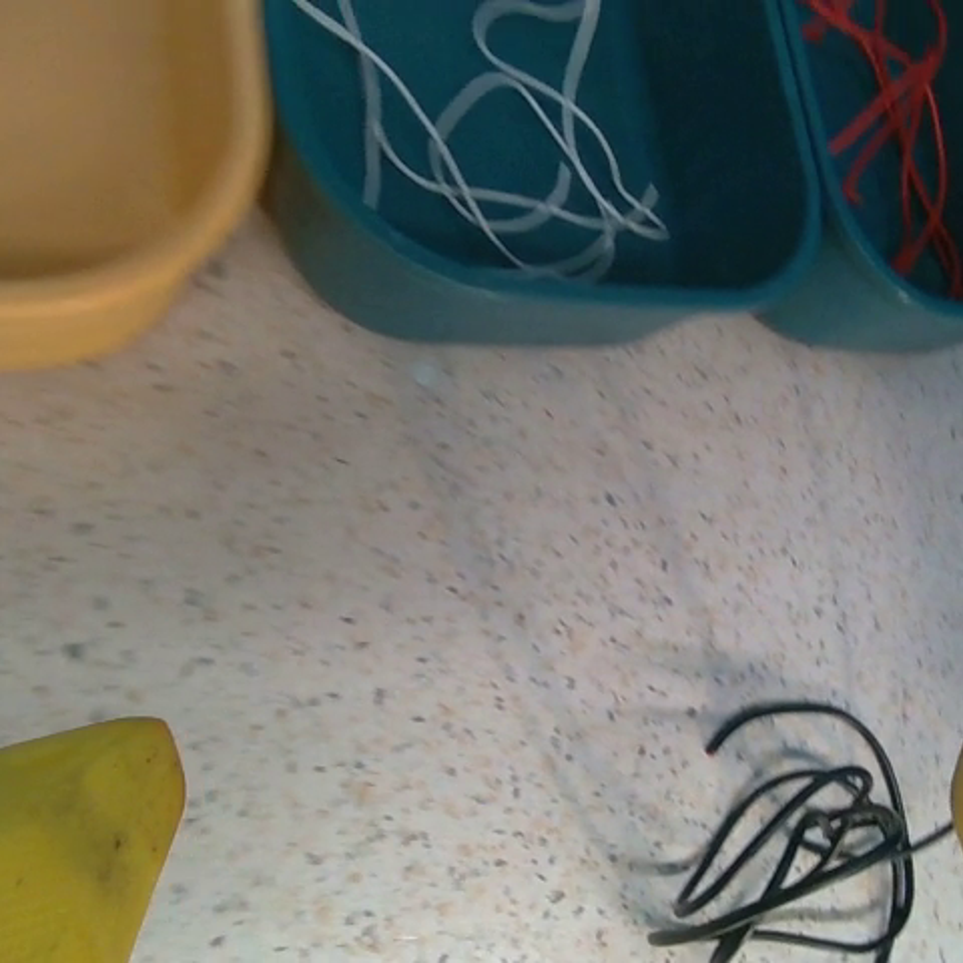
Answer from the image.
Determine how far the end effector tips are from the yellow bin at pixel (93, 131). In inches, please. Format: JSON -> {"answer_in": 8.1}
